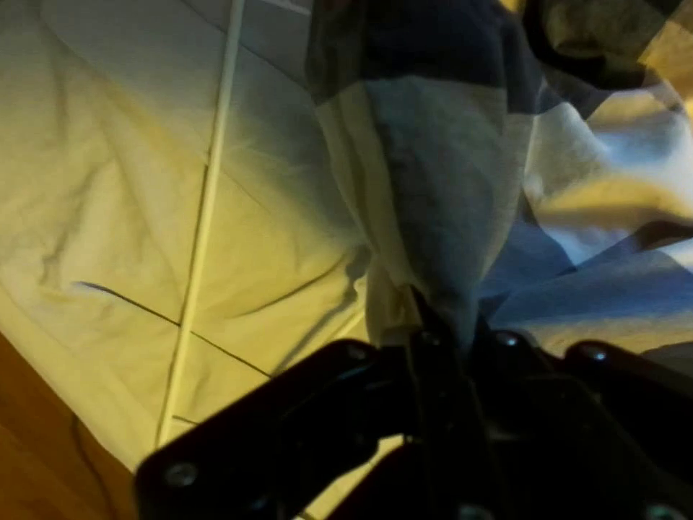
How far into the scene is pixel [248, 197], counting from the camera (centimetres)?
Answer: 34.5 centimetres
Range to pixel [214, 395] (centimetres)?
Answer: 40.4 centimetres
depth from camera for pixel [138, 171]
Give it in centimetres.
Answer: 33.2 centimetres
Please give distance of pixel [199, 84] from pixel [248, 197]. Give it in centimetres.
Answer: 7.4 centimetres
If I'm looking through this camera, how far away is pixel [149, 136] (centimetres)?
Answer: 32.4 centimetres
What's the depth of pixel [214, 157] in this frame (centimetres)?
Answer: 33.2 centimetres
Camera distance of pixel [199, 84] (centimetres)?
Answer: 31.4 centimetres
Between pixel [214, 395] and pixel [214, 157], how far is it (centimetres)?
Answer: 18.4 centimetres
